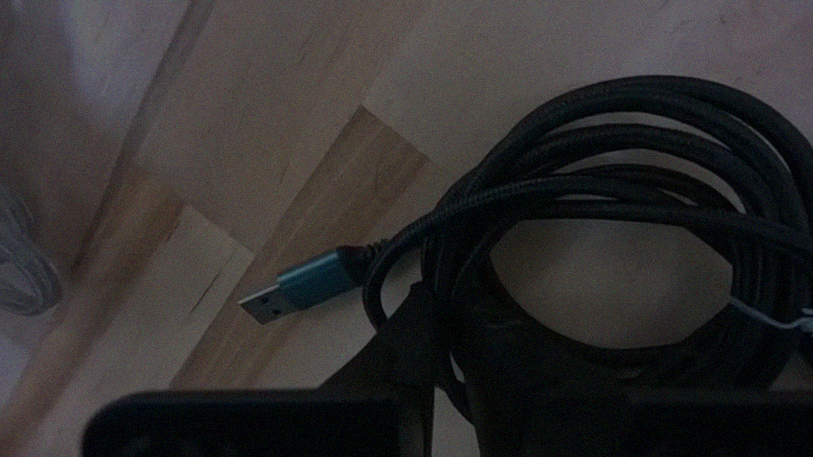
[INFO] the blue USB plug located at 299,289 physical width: 1 cm
